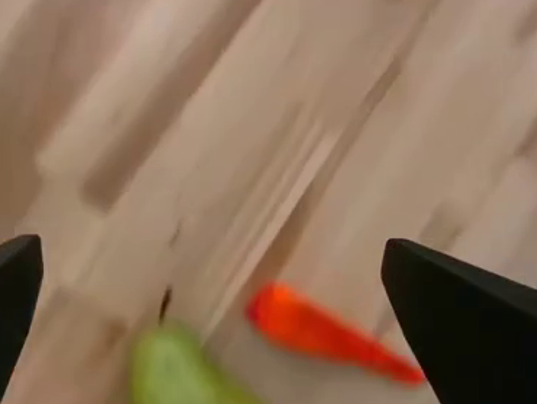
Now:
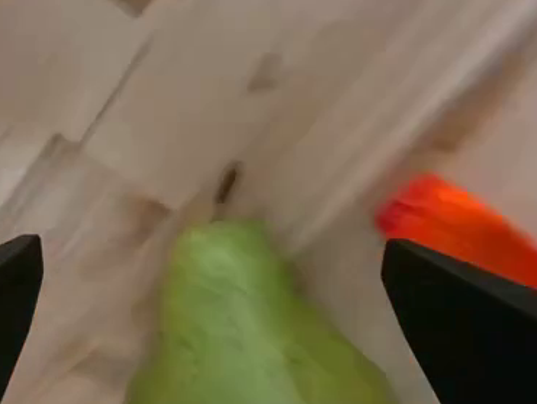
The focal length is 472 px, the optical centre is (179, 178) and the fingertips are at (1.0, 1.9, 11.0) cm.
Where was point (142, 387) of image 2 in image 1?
out of view
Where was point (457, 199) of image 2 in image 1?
[289, 295]
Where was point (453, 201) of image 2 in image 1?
[287, 297]
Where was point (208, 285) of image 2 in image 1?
[163, 366]
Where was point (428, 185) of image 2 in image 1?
[273, 289]
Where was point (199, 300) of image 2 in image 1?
[159, 377]
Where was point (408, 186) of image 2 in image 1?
[261, 291]
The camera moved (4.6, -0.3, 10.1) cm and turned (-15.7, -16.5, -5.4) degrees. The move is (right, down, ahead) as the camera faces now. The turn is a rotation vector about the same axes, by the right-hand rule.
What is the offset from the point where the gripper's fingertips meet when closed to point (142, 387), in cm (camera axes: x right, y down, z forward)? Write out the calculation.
Match in image 1: out of view, so can't triangulate
Estimated depth ~ 17.9 cm
Right of the camera = (x - centre x) * depth / focal length = (142 - 179) * 17.9 / 472 = -1.4 cm
Down from the camera = (y - centre y) * depth / focal length = (387 - 178) * 17.9 / 472 = 7.9 cm
Offset = (right, down, depth) - fingertips = (-1.4, 7.9, 17.9) - (1.0, 1.9, 11.0) = (-2.4, 6.0, 6.9) cm
If I closed now, would that point be between the fingertips? no
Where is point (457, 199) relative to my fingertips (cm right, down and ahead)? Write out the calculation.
Match in image 1: (289, 295)
Lens distortion: small, but the shift is too small to rely on once the turn is undone
Estimated depth ~ 15.4 cm
Right of the camera = (x - centre x) * depth / focal length = (457 - 179) * 15.4 / 472 = 9.1 cm
Down from the camera = (y - centre y) * depth / focal length = (199 - 178) * 15.4 / 472 = 0.7 cm
Offset = (right, down, depth) - fingertips = (9.1, 0.7, 15.4) - (1.0, 1.9, 11.0) = (8.1, -1.2, 4.4) cm
If I closed now, would that point be between the fingertips? no
